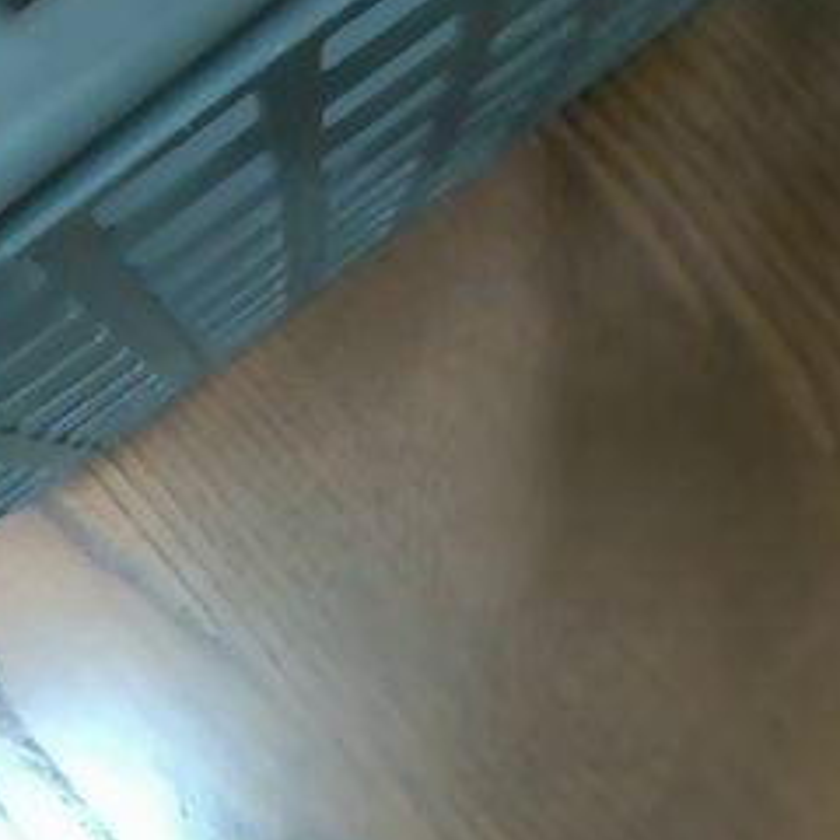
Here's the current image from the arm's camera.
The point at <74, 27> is 243 millimetres above the tabletop.
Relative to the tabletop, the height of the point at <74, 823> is 0 millimetres.
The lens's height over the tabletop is 354 millimetres.
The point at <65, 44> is 242 millimetres above the tabletop.
